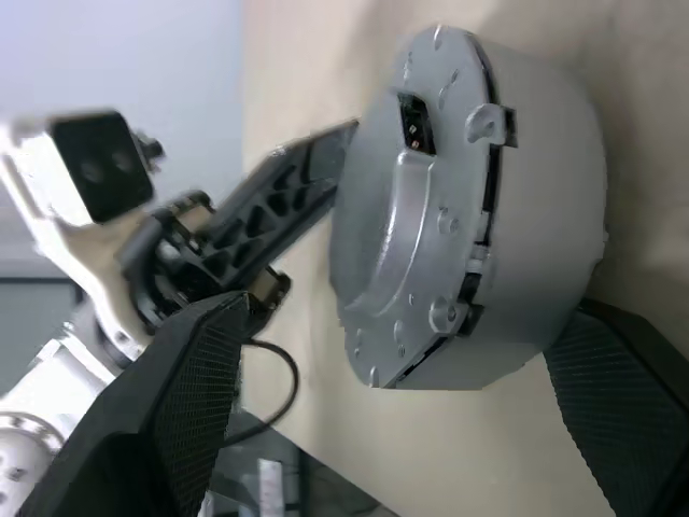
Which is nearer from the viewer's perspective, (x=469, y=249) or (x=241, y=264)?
(x=469, y=249)

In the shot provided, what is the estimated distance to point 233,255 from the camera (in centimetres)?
15.7

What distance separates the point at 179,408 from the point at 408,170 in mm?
58

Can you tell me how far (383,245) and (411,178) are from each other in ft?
0.046

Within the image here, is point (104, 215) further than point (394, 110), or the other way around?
point (104, 215)

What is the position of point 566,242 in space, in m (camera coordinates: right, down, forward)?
(0.039, -0.003, 0.072)

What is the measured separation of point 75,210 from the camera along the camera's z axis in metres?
0.147

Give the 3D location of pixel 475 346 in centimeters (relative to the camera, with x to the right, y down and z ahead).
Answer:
(2.5, 1.6, 7.9)

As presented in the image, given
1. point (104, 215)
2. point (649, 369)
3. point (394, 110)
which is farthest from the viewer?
point (104, 215)

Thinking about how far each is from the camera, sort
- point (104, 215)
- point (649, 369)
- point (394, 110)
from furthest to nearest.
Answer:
point (104, 215), point (394, 110), point (649, 369)

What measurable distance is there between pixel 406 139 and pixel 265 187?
0.073 m

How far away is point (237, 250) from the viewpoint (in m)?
0.157

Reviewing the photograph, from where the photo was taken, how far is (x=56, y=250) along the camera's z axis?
153mm

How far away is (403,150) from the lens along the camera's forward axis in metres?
0.083

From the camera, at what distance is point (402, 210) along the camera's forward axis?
8.3cm

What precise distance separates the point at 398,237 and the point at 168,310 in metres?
0.113

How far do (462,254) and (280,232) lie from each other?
0.314 feet

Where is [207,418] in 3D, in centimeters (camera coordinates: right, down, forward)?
(-2.3, 2.9, 7.5)

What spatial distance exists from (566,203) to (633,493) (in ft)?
0.155

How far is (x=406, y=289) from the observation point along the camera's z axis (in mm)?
85

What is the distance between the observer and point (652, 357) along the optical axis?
6.5cm

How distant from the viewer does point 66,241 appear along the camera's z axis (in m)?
0.152

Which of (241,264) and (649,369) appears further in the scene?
(241,264)
